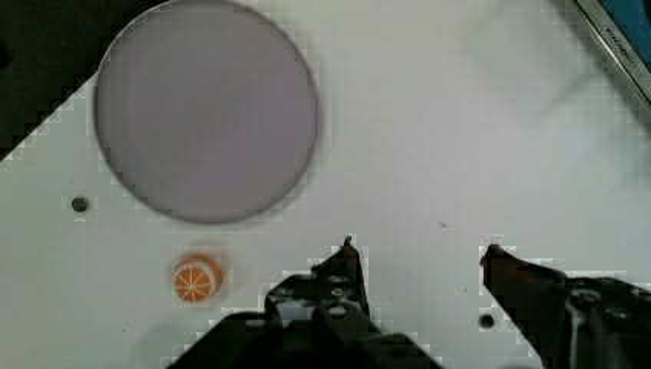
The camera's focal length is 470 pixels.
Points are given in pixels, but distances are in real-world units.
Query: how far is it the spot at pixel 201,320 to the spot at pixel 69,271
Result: about 15.5 cm
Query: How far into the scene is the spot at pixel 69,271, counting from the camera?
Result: about 52.1 cm
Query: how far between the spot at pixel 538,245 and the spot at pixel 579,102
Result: about 16.4 cm
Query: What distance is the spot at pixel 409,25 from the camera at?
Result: about 53.0 cm
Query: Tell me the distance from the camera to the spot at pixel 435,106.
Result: about 52.6 cm
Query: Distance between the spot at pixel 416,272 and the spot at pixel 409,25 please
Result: about 27.3 cm
